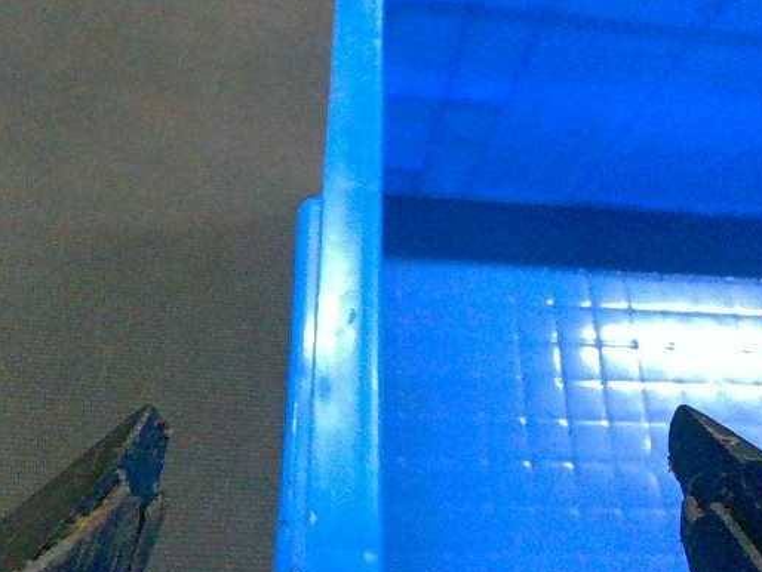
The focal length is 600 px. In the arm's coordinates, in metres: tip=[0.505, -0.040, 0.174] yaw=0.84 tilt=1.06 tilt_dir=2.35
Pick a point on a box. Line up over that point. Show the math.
Box: at (564, 237)
Spot straight below the gripper: (356, 558)
Offset right in the picture: about 0.122 m
Offset up in the picture: about 0.168 m
Picture right, in the arm's axes = (cos(yaw), sin(yaw)) = (cos(0.84), sin(0.84)) = (0.667, 0.745)
Picture up, in the arm's axes = (-sin(yaw), cos(yaw)) = (-0.745, 0.667)
Move = offset right * picture right + offset up * picture up = 0.122 * (0.667, 0.745) + 0.168 * (-0.745, 0.667) = (-0.044, 0.203) m
Goal = tip + move = (0.505, -0.040) + (-0.044, 0.203) = (0.461, 0.163) m
Distance to move = sqrt((-0.044)^2 + 0.203^2) = 0.208 m
Lined up to begin with (within 0.02 m)? 0.208 >= 0.02, so no
